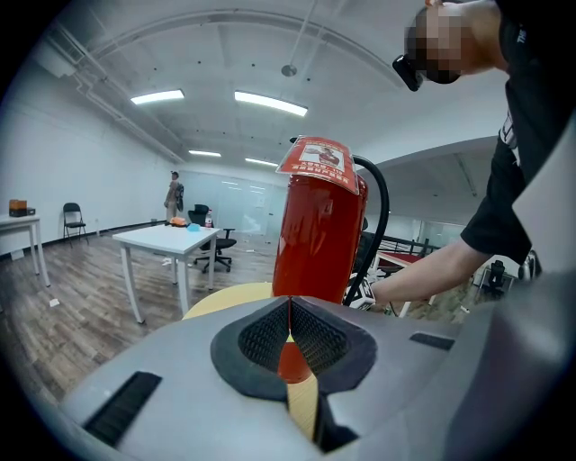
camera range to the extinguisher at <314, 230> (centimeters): 18
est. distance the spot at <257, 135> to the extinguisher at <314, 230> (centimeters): 536
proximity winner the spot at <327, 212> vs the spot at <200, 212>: spot at <327, 212>
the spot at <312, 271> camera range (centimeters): 19
